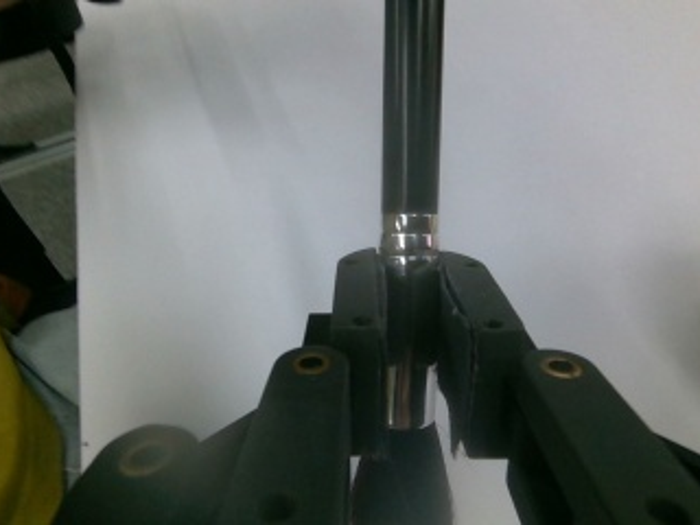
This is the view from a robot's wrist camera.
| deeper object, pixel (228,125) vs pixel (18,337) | Pixel (18,337). |
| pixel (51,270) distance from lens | 505 mm. |
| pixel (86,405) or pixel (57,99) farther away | Pixel (57,99). |
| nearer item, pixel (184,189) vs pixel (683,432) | Pixel (683,432). |
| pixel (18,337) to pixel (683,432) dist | 430 mm. |
